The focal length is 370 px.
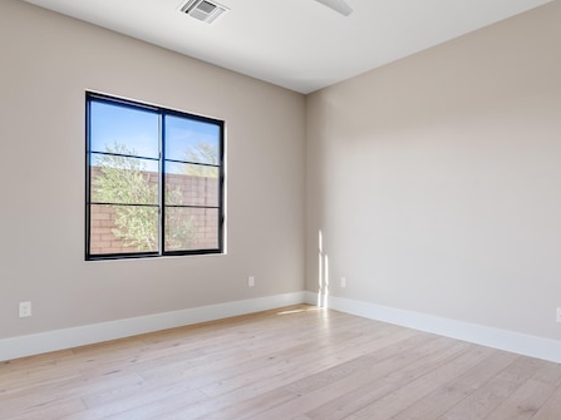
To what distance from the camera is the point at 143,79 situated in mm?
3731

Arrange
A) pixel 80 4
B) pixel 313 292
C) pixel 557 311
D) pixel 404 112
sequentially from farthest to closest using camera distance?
pixel 313 292 → pixel 404 112 → pixel 80 4 → pixel 557 311

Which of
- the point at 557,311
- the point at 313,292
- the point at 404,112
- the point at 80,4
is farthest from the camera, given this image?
the point at 313,292

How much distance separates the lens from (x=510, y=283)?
293 centimetres

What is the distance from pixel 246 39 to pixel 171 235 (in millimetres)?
2111

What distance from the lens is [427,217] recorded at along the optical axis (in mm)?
3569

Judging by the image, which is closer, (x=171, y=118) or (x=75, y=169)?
(x=75, y=169)

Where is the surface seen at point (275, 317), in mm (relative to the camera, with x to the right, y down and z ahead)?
(-40, 1227, 4163)

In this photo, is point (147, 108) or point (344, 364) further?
point (147, 108)

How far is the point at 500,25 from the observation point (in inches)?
120

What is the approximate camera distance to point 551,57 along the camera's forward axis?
8.95ft

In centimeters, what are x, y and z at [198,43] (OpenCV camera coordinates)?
(-78, -164, 370)

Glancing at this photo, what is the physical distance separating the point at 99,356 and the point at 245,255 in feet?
5.94

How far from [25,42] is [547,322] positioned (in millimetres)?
4746

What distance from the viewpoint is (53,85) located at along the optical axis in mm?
3282

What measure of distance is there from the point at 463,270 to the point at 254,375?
2.08 m

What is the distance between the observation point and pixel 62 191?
3315mm

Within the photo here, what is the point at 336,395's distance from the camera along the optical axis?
227cm

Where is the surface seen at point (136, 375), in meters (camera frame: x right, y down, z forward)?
(-1.01, 1.17, 2.69)

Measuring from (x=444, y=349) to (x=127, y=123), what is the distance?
362 centimetres

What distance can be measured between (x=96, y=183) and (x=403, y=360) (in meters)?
3.11

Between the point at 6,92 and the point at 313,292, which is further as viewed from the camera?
the point at 313,292

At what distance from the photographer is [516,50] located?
2.94 m
